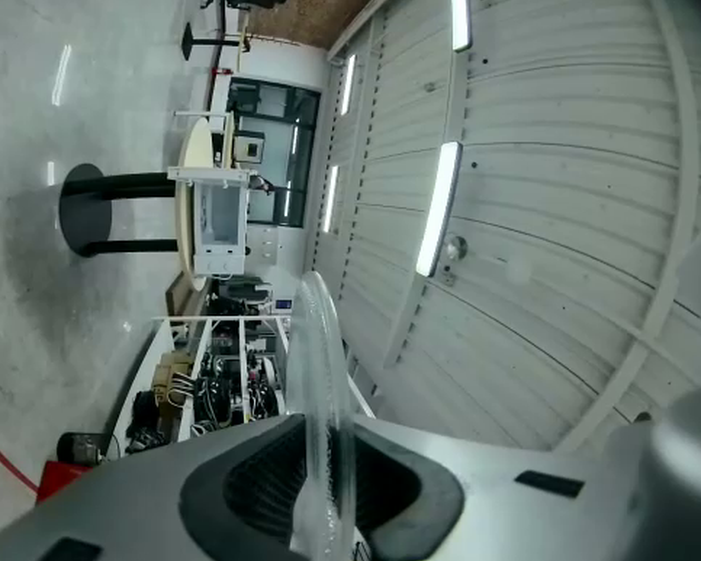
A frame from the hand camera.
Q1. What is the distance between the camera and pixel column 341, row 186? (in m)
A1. 4.371 m

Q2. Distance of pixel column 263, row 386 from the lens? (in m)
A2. 1.588 m

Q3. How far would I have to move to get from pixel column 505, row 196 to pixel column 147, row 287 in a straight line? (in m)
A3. 3.702 m

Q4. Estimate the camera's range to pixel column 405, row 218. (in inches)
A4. 117.2 in

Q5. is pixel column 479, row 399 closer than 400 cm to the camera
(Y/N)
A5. Y

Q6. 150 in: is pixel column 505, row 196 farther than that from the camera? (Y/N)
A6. N

